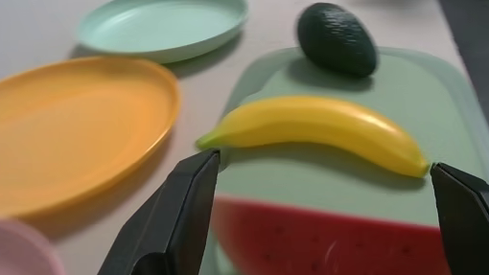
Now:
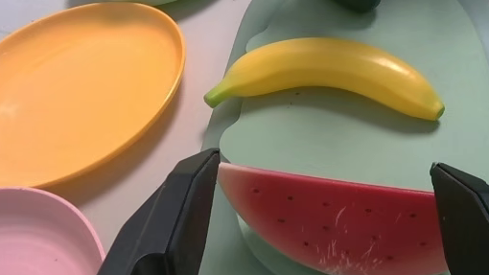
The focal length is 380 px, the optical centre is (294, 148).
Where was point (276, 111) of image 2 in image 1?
[265, 163]
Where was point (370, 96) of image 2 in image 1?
[359, 152]
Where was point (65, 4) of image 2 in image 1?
[70, 56]
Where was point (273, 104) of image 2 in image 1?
[263, 156]
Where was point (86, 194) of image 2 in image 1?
[57, 232]
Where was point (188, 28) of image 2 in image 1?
[184, 85]
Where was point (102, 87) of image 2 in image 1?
[92, 131]
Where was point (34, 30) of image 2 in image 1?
[33, 75]
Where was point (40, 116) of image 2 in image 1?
[23, 154]
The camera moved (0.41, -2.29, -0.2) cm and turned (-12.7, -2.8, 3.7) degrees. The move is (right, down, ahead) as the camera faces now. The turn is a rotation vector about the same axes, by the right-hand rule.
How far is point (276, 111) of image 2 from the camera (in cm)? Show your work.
In image 1: (265, 163)
Lens distortion: small
With the camera's turn undone = (265, 163) rotated by (12.7, 2.8, -3.7) degrees = (282, 79)
Parallax in y = 79 - 111 = -32 px
Pixels from centre = 79 - 148 = -69 px
Depth = (focal length * move down - pixels from centre * move ahead) / parallax = (380 * (-2.29) - (-69) * (-0.2)) / (-32) = (-870.2 - 13.8) / (-32) = -884 / (-32) = 27.6 cm
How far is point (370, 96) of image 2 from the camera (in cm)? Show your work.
In image 1: (359, 152)
Lens distortion: small
With the camera's turn undone = (359, 152) rotated by (12.7, 2.8, -3.7) degrees = (377, 61)
Parallax in y = 61 - 96 = -35 px
Pixels from centre = 61 - 148 = -87 px
Depth = (focal length * move down - pixels from centre * move ahead) / parallax = (380 * (-2.29) - (-87) * (-0.2)) / (-35) = (-870.2 - 17.4) / (-35) = -887.6 / (-35) = 25.4 cm
